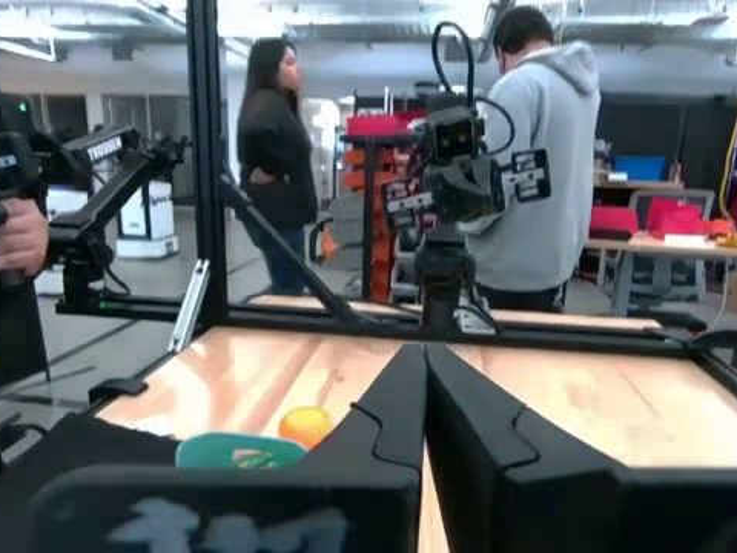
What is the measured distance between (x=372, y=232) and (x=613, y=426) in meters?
2.172

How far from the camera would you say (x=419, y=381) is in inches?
3.26

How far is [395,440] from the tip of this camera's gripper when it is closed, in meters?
0.047

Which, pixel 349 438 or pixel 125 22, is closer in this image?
pixel 349 438

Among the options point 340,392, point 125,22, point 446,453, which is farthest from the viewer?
point 125,22

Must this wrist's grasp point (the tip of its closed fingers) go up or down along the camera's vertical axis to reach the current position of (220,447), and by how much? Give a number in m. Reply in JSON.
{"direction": "down", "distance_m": 0.111}

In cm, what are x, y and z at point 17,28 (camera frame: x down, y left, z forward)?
(-223.0, 315.7, 446.5)

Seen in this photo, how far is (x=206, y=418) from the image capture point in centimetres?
51.6

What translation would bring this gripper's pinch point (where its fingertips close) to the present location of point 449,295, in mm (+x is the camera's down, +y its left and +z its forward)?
(10, -110, 638)

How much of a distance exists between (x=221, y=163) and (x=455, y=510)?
72.8cm

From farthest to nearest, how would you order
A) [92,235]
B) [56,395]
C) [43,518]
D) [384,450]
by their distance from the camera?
[56,395], [92,235], [384,450], [43,518]

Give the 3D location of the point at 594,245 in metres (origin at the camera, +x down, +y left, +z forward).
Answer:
(-0.138, -0.998, 2.183)

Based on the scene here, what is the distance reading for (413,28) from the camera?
14.564ft

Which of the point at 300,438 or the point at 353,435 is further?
the point at 300,438

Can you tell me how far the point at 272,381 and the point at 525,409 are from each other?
1.839ft

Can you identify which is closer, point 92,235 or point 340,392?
point 340,392

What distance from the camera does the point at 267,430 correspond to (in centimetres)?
49.7

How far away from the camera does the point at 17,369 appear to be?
2290 mm

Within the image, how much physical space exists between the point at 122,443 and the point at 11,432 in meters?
0.090

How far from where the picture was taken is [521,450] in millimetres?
60

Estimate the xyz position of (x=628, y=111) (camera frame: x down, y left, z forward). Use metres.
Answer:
(-1.274, -2.010, 3.817)

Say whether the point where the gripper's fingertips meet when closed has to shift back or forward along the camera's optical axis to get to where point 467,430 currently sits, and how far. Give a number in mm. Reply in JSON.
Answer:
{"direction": "back", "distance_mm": 39}

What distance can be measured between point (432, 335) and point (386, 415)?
2.244 ft

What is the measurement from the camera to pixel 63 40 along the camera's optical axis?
14.941 feet

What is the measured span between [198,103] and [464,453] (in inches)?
29.46

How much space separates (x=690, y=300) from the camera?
294.7cm

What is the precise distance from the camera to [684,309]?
293.2 cm
